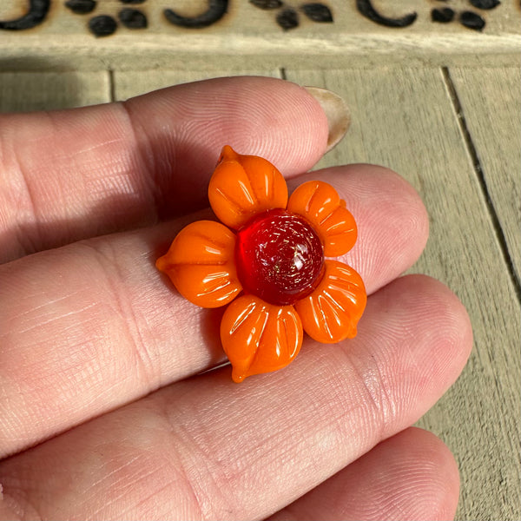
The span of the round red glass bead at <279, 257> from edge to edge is 11 mm.
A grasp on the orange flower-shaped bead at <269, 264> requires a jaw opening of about 26 mm.
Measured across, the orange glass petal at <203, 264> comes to 10 mm.
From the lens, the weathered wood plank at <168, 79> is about 158 mm away.
